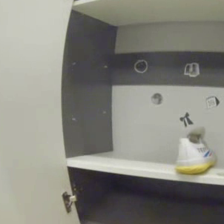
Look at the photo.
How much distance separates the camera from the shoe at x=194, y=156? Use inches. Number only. 17.3
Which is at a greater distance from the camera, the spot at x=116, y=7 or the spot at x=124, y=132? spot at x=124, y=132
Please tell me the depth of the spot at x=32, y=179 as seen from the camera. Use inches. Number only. 18.8
